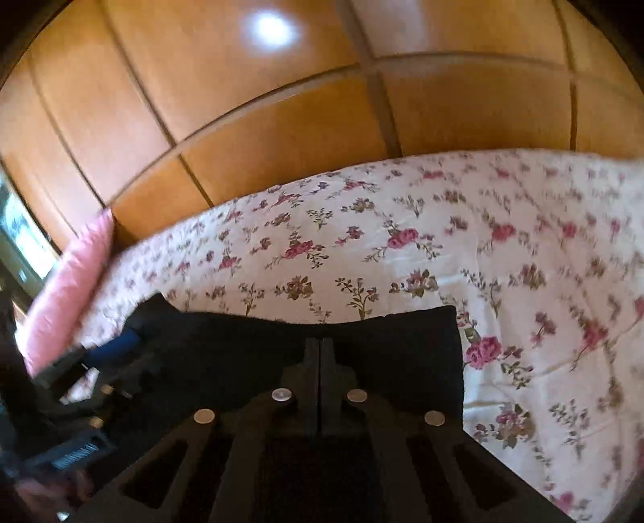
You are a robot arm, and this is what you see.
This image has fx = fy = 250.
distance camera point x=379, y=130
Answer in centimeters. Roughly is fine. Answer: It's about 32 cm away.
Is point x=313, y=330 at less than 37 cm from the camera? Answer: Yep.
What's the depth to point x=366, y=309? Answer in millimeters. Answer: Looks like 162 mm.
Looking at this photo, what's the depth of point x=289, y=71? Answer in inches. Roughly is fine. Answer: Looks like 11 in.
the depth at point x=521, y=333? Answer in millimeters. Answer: The camera is 111 mm from point x=521, y=333.
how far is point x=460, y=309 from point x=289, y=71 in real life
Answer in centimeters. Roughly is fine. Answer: 37 cm or so.
